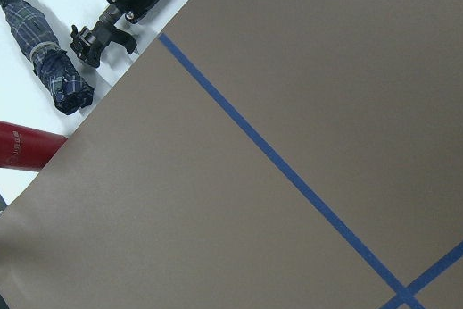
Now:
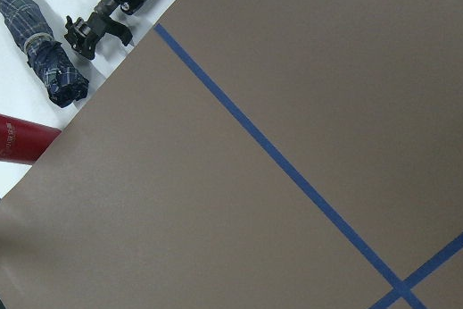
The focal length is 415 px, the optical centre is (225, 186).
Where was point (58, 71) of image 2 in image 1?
[64, 80]
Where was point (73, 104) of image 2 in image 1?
[79, 112]
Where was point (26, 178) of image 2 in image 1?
[33, 185]
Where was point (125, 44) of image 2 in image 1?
[129, 52]
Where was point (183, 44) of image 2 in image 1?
[187, 53]
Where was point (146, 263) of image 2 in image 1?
[151, 269]
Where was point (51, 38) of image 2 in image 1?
[56, 47]
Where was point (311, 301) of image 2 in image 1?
[315, 307]
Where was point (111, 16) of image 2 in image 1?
[116, 25]
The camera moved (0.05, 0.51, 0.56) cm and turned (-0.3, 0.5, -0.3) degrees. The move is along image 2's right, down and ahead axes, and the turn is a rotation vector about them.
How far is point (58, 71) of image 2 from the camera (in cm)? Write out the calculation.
In image 1: (64, 80)
Lens distortion: small
With the camera's turn undone = (64, 80) rotated by (0.3, -0.5, 0.3) degrees = (60, 76)
Shift in y = 76 - 71 = 5 px, too small to triangulate
Depth ~ 60.1 cm
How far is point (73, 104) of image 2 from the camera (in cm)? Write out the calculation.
In image 1: (79, 112)
Lens distortion: small
With the camera's turn undone = (79, 112) rotated by (0.3, -0.5, 0.3) degrees = (75, 109)
Shift in y = 109 - 104 = 5 px, too small to triangulate
Depth ~ 64.7 cm
